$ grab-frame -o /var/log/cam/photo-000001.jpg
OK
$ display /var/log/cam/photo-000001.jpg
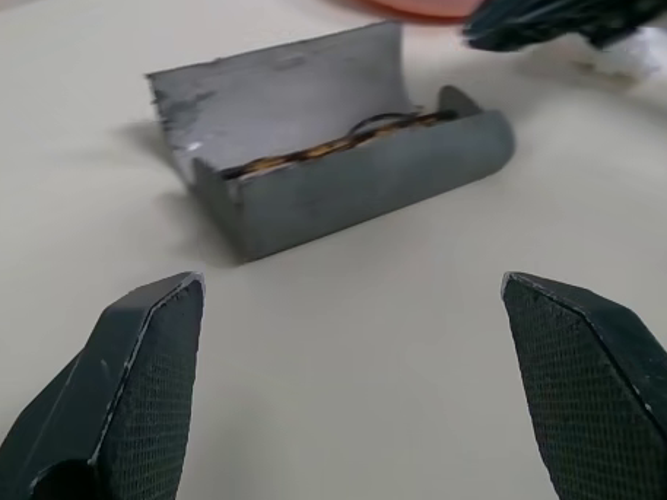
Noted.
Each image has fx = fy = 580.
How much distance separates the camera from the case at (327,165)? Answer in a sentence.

It's 259 millimetres away.

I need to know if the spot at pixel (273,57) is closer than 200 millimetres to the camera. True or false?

false

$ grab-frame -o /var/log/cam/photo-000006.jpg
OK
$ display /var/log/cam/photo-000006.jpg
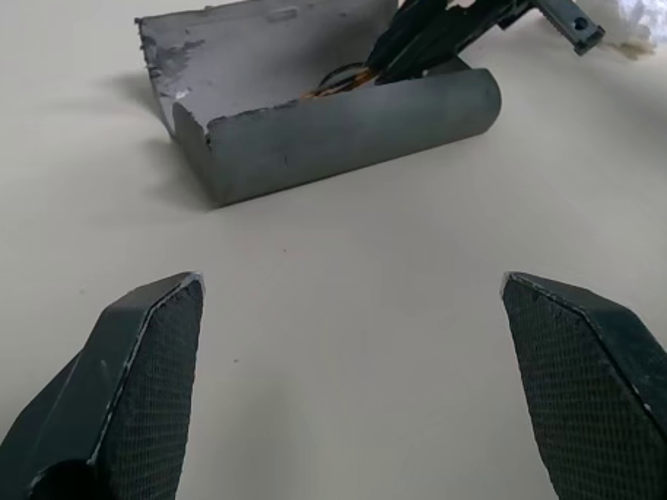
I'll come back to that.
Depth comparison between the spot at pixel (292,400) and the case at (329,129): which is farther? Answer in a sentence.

The case at (329,129), it's more distant.

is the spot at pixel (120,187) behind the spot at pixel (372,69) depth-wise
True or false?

false

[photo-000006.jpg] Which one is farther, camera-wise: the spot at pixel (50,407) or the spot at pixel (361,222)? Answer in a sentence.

My answer is the spot at pixel (361,222).

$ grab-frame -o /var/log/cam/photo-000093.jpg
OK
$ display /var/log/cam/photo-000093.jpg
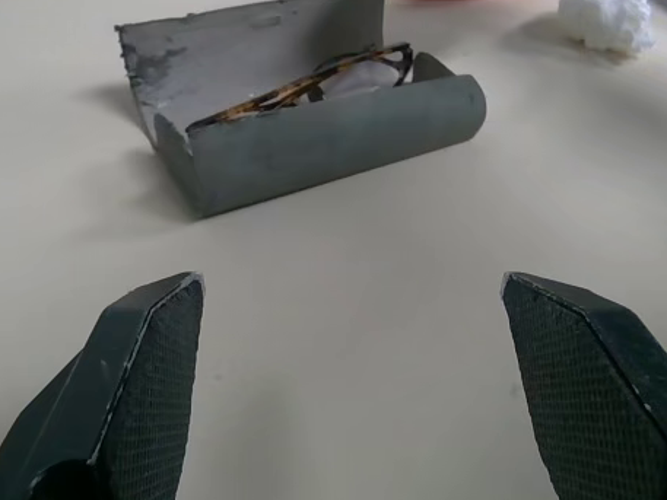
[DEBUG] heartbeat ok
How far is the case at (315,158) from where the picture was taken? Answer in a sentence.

That's 260 millimetres.

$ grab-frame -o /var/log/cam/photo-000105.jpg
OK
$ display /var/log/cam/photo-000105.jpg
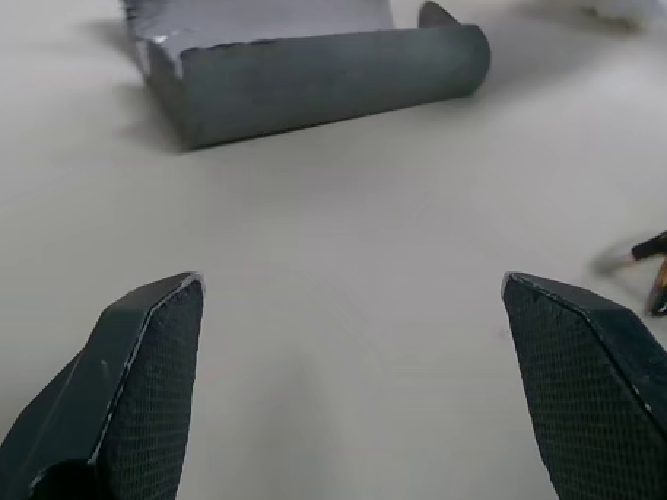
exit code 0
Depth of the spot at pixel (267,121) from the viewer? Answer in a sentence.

It's roughly 250 millimetres from the lens.

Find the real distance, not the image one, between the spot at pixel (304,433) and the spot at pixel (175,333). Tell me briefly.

82 millimetres or so.

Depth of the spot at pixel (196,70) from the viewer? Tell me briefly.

Somewhere near 221 millimetres.

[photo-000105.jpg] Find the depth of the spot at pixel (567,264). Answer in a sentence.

Its depth is about 220 millimetres.

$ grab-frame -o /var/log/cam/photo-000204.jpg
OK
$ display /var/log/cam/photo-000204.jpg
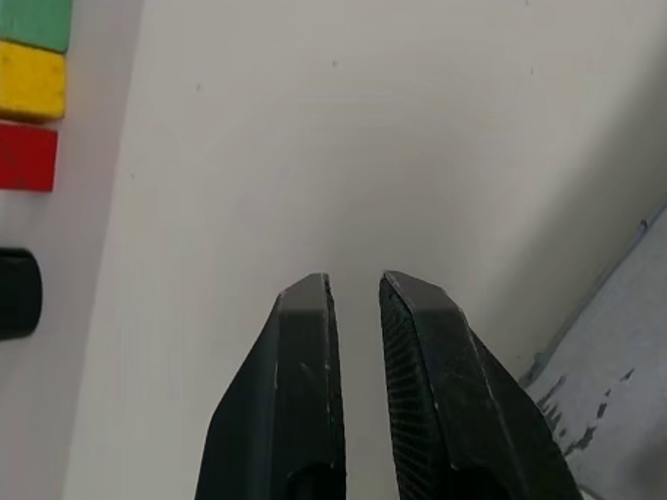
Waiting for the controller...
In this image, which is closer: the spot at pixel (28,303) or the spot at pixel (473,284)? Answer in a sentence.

That's the spot at pixel (473,284).

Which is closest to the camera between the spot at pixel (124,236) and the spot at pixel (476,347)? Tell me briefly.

Going with the spot at pixel (476,347).

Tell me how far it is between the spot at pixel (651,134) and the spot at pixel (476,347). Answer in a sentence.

They're about 89 millimetres apart.

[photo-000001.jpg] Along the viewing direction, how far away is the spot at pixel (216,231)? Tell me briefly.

Close to 261 millimetres.

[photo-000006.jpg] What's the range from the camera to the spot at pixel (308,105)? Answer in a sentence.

Its depth is about 254 millimetres.

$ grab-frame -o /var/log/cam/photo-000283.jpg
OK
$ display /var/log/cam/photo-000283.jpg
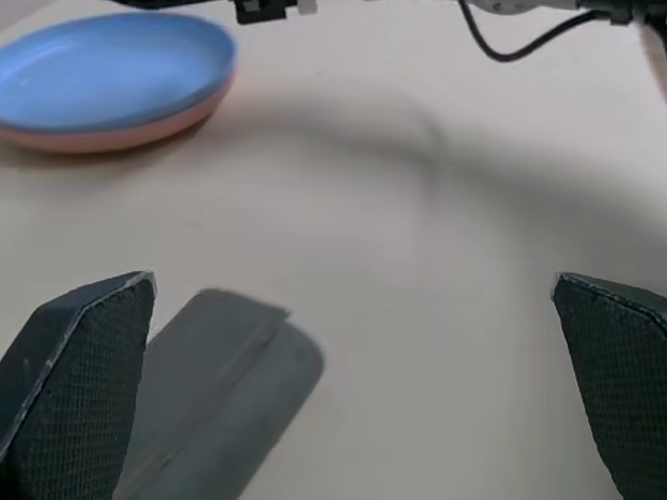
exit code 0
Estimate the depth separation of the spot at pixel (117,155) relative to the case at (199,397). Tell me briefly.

145 millimetres behind.

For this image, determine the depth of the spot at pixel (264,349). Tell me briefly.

Estimated at 245 millimetres.

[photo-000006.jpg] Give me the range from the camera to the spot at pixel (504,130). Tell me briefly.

Roughly 307 millimetres from the viewpoint.

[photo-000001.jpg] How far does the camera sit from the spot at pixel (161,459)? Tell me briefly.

74 millimetres.

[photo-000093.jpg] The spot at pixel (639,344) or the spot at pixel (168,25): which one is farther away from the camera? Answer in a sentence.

It's the spot at pixel (168,25).

